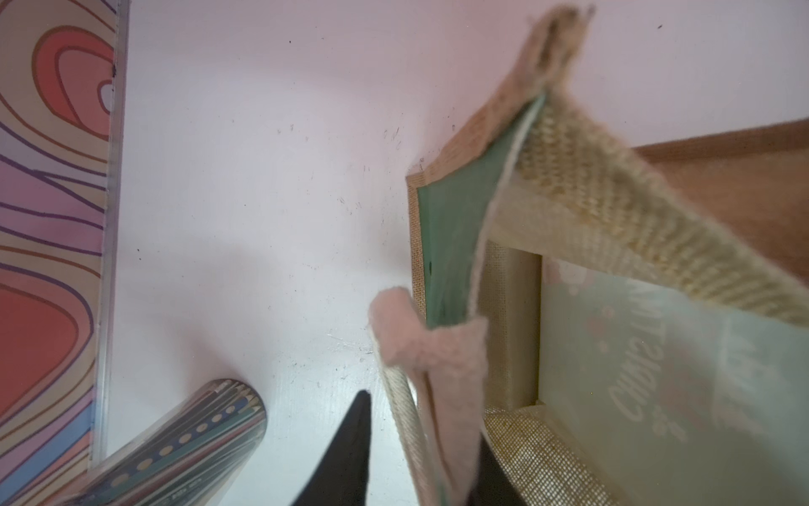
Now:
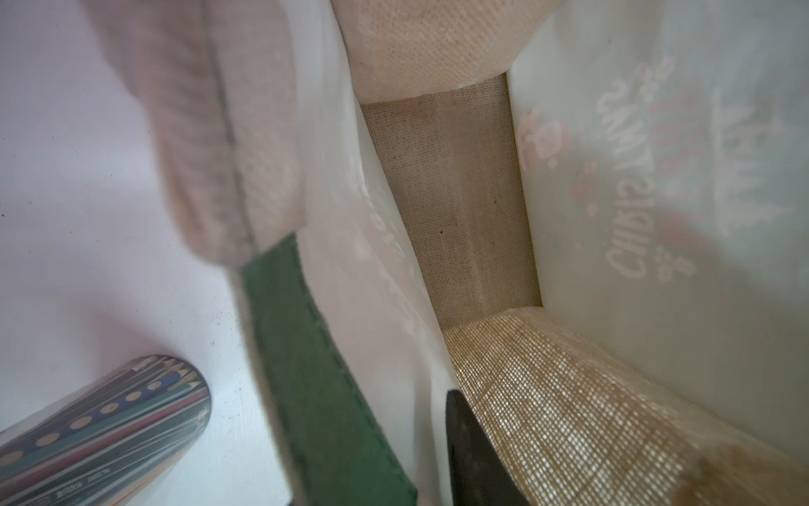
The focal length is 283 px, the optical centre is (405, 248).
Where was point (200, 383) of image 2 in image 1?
[260, 408]
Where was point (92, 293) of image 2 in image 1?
[191, 324]
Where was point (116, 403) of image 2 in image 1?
[205, 423]
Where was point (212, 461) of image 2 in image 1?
[262, 469]
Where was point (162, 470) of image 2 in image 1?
[230, 477]
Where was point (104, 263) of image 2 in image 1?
[202, 303]
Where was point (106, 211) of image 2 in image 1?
[208, 263]
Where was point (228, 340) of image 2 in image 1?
[284, 376]
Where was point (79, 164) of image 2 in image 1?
[194, 226]
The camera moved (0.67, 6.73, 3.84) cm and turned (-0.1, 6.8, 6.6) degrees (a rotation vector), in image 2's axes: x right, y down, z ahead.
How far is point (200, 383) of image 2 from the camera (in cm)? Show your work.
In image 1: (260, 408)
Lens distortion: small, but non-square pixels can throw off triangulation
Estimated depth ~ 23.8 cm
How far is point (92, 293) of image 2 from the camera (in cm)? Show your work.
In image 1: (191, 324)
Lens distortion: small
Without the rotation = (191, 324) rotated by (0.1, -6.8, -6.6) degrees = (145, 360)
Disparity in y = 360 - 293 = 67 px
Pixels from centre = 360 - 248 = 112 px
Depth = (focal length * move down - pixels from centre * move ahead) / disparity = (283 * 6.73 - 112 * 3.84) / 67 = (1904.59 - 430.08) / 67 = 1474.51 / 67 = 22.0 cm
